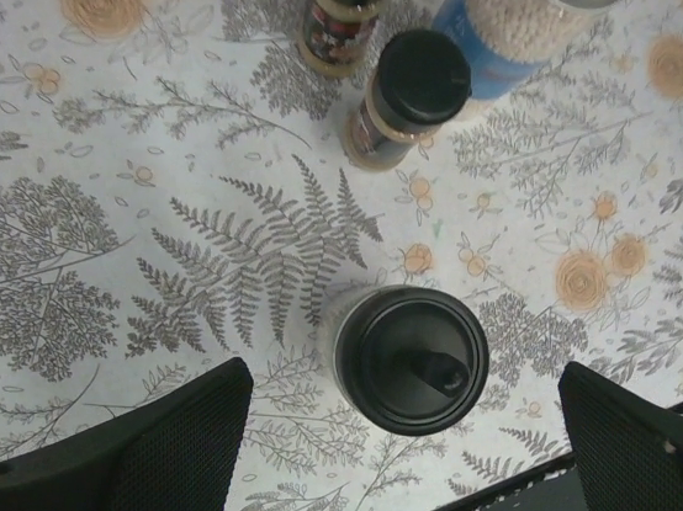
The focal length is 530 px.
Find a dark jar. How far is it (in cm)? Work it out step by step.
Location: (344, 25)
Endpoints: (302, 26), (369, 41)
Size in the image = √((369 - 302)² + (41 - 26)²) = 69 px
True size ≈ 3.6 cm
Depth = focal length × true size / size in the image = 530 × 3.6 / 69 = 27.7 cm
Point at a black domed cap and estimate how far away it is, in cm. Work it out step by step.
Location: (424, 67)
Endpoints: (377, 77), (470, 77)
Size in the image = 470 - 377 = 93 px
True size ≈ 4.0 cm
Depth = focal length × true size / size in the image = 530 × 4.0 / 93 = 22.8 cm
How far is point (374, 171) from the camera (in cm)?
31.7
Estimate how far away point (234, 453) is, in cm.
13.5
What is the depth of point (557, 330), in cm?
35.7
